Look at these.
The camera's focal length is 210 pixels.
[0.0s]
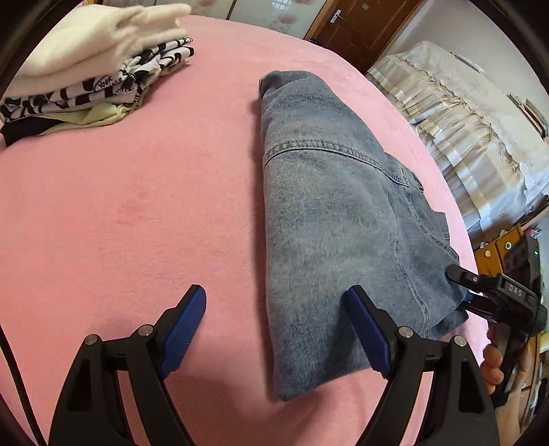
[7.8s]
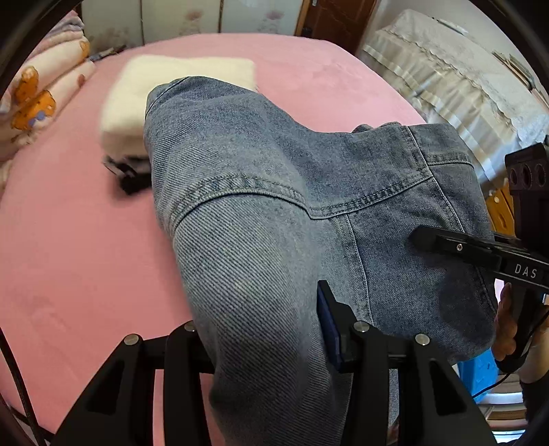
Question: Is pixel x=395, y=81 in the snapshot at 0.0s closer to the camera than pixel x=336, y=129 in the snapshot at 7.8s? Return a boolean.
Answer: false

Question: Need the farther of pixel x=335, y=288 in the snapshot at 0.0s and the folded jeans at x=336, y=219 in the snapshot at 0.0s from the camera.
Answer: the folded jeans at x=336, y=219 in the snapshot at 0.0s

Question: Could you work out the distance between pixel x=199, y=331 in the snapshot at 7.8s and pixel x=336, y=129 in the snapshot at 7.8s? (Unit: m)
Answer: 0.514 m

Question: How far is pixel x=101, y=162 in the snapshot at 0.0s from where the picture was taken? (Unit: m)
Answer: 0.122 m

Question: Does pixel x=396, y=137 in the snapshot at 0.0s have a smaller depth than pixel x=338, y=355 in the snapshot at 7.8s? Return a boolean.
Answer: false

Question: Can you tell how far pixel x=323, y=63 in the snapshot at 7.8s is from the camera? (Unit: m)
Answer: 0.685 m

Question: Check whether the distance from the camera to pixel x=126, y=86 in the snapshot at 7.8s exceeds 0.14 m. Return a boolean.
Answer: true

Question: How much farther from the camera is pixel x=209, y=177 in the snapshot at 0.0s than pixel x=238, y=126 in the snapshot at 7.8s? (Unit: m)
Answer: 0.046 m

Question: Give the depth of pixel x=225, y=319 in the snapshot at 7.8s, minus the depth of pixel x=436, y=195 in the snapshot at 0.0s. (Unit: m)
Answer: -0.279 m

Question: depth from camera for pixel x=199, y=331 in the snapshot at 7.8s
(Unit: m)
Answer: 0.069 m

